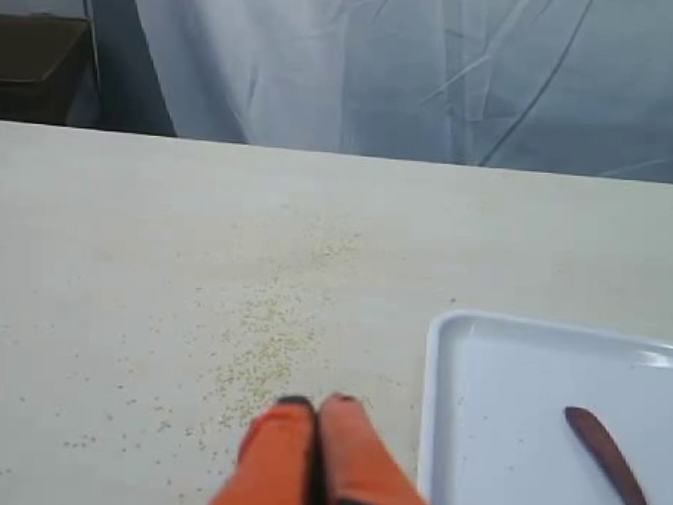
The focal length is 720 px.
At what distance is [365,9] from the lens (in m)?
0.750

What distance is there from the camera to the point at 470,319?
461 millimetres

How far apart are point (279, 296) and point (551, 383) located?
0.579 ft

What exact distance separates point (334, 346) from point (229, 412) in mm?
83

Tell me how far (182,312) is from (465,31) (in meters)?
0.459

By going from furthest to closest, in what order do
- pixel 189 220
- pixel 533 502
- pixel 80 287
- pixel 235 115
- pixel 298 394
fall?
pixel 235 115 > pixel 189 220 > pixel 80 287 > pixel 298 394 > pixel 533 502

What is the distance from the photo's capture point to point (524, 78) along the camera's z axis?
773 millimetres

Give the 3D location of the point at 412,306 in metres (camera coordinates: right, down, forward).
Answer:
(0.050, 0.036, 0.480)

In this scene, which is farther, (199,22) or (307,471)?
(199,22)

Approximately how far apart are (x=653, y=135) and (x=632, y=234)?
0.835 feet

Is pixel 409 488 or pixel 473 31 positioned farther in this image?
pixel 473 31

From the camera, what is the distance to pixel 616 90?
2.526 feet

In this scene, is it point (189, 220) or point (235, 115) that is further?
point (235, 115)

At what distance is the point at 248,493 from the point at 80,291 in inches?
16.28

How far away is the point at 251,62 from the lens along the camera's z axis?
31.27 inches

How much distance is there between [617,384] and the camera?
428 millimetres

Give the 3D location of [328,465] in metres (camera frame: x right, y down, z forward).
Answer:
(-0.001, 0.028, 0.095)

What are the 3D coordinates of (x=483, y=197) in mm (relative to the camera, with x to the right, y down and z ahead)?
(125, -47, 623)

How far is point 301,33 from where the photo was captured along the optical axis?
770 millimetres

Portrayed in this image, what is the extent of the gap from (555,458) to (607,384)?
0.074 meters

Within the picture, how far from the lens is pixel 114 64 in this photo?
0.935 metres

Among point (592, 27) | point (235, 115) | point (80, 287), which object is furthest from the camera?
point (235, 115)

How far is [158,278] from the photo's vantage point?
1.599 feet
